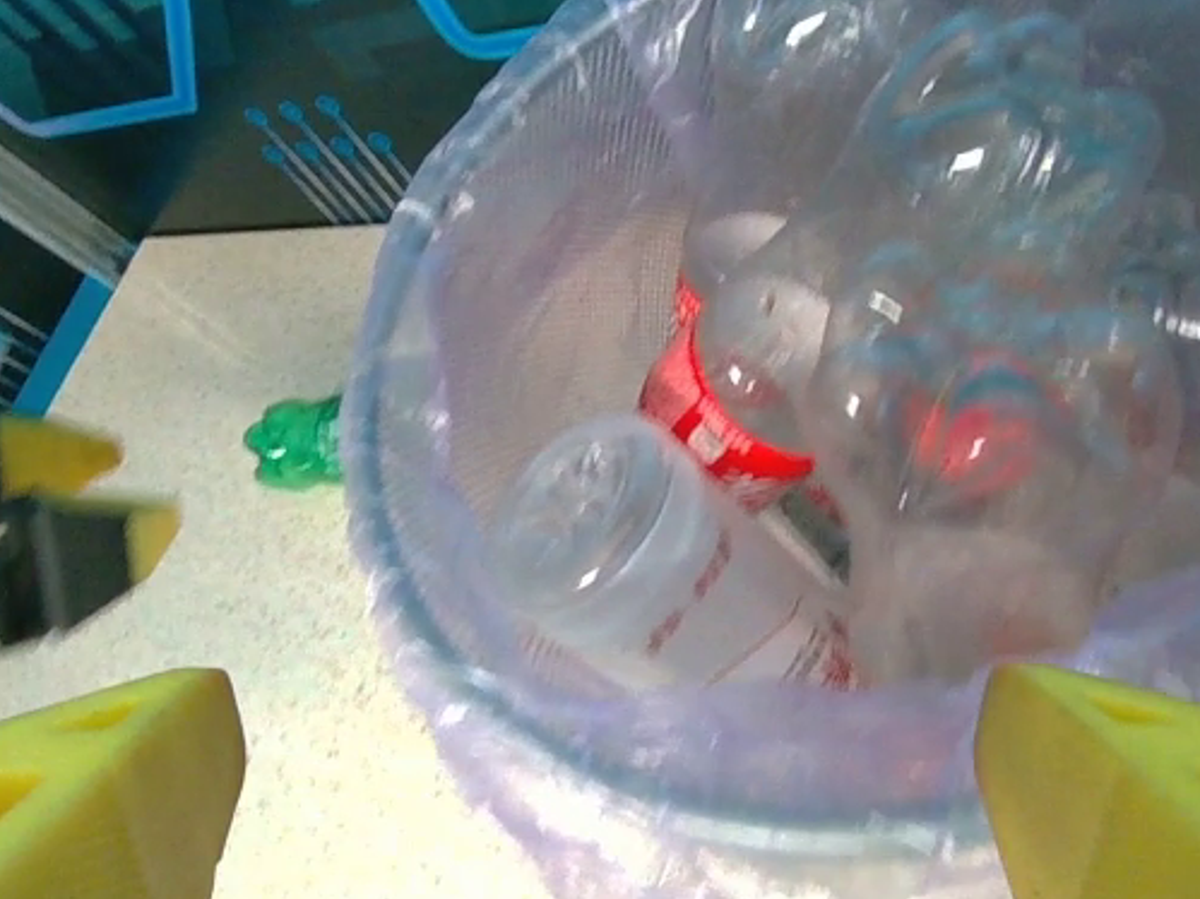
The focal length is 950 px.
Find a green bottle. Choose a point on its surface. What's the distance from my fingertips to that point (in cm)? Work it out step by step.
Where the fingertips would meet: pixel (606, 715), depth ≈ 9.3 cm
Green bottle: pixel (292, 441), depth ≈ 60.7 cm
Ahead = object depth − fingertip depth = 60.7 − 9.3 = 51.4 cm
Right of the fingertips ≈ -19.5 cm
Down from the fingertips ≈ 1.4 cm
Straight-line distance = √(ahead² + right² + down²) = √(51.4² + (-19.5)² + 1.4²) = 55.0 cm
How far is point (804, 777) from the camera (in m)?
0.172
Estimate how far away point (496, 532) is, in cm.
27.3
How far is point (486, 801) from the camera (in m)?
0.204
